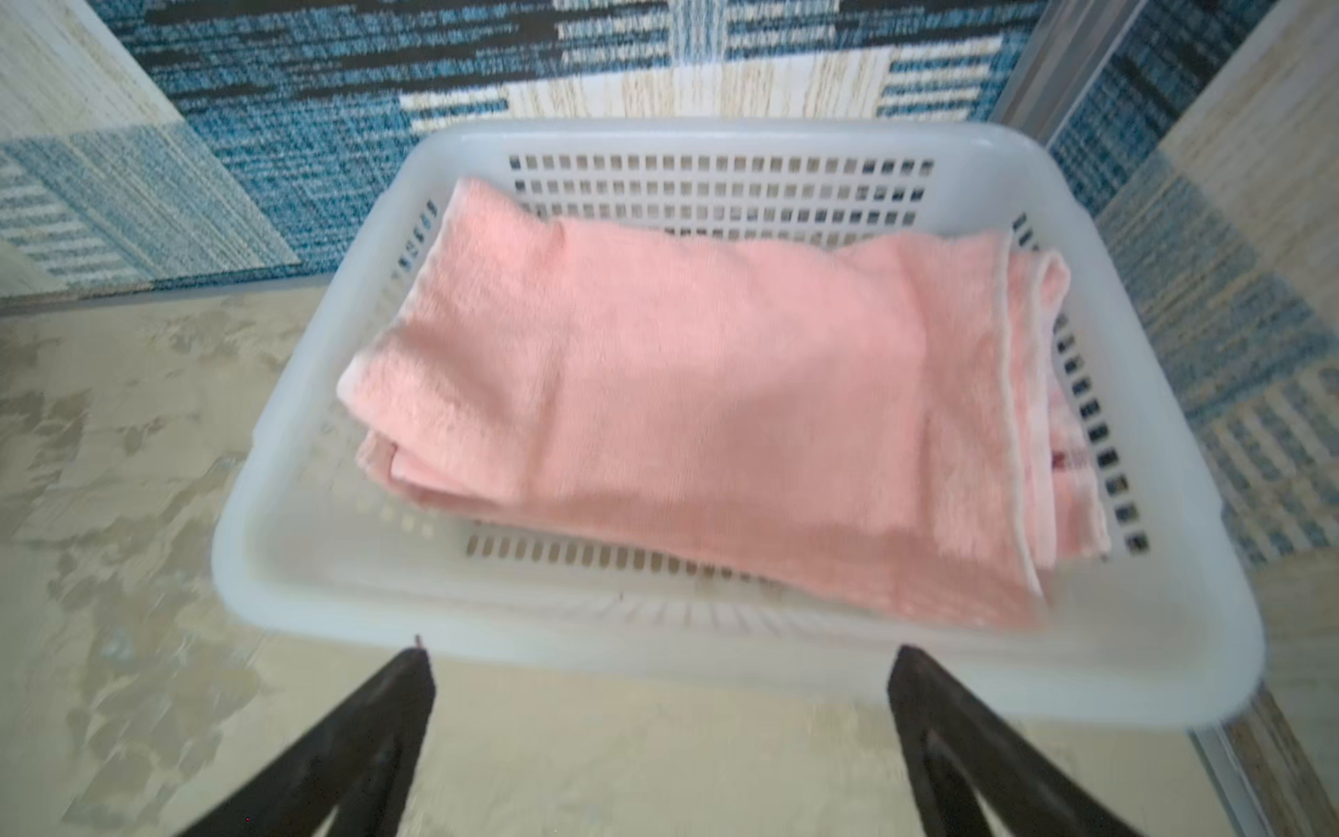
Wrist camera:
Quick one: is the folded pink towel under 11cm wide? Write 1 for yes and 0 for no. 0
Measure the folded pink towel for me, longest side. (in centimeters) 31.2cm
